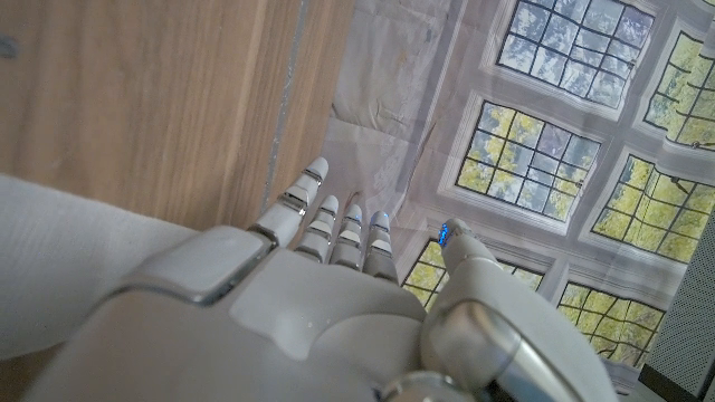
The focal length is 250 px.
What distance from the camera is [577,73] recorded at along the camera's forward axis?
489 mm

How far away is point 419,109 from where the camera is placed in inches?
19.73

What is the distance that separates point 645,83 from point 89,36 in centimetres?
80.6

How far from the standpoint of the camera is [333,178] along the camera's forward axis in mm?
525

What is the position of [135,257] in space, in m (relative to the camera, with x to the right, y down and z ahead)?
(-0.112, 0.022, 0.123)

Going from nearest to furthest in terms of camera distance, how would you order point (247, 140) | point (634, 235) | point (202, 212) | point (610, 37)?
1. point (202, 212)
2. point (247, 140)
3. point (610, 37)
4. point (634, 235)

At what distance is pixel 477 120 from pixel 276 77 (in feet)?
1.36

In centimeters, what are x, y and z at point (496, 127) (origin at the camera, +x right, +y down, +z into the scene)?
(27.0, -15.1, 49.9)

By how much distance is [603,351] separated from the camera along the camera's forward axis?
63.6 cm

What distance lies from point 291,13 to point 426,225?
0.42 meters

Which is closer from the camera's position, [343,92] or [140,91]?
[140,91]

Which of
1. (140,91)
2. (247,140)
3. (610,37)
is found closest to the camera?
(140,91)

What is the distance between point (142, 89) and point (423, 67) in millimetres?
490

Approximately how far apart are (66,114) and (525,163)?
2.014 ft

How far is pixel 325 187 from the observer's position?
52.7 cm

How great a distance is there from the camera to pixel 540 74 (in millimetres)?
486

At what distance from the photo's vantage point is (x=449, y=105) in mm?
496

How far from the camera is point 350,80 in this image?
1.671ft

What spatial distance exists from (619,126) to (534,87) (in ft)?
0.67

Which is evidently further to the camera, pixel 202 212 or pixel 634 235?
pixel 634 235

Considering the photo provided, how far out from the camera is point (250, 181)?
230 millimetres

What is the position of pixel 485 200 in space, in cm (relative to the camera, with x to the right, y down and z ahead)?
(26.0, -1.7, 52.4)

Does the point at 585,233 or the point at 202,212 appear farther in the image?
the point at 585,233
